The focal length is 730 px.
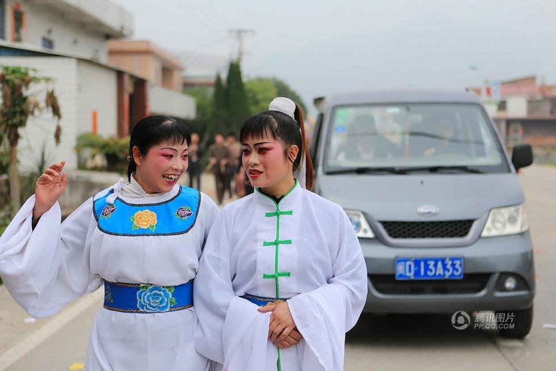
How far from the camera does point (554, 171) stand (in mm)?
44281

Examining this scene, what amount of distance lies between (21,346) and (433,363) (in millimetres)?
3241

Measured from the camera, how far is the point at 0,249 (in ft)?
9.75

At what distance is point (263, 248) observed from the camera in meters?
2.95

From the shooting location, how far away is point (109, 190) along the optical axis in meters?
3.24

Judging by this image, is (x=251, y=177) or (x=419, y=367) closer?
(x=251, y=177)

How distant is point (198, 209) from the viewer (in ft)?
10.4

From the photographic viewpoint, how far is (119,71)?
2283 cm

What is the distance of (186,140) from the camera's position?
315 centimetres

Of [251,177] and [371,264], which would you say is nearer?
[251,177]

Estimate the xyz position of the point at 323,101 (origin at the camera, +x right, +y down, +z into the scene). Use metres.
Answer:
(0.49, -0.91, 7.82)

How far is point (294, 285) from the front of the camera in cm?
291

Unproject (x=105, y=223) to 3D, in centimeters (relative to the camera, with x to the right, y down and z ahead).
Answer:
(-73, 16, 307)

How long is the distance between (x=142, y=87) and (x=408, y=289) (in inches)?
938

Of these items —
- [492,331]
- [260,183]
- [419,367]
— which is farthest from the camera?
[492,331]

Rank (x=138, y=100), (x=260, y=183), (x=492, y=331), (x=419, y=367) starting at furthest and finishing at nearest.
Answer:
(x=138, y=100) → (x=492, y=331) → (x=419, y=367) → (x=260, y=183)

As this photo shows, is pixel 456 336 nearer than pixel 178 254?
No

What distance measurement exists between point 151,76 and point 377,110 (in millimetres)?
43948

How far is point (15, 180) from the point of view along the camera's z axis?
10.8 meters

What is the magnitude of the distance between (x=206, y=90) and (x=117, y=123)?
155 feet

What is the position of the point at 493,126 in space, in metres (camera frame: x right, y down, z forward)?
(2.01, -0.55, 6.76)

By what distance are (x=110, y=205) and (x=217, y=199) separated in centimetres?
1668

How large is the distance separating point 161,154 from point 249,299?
71 cm
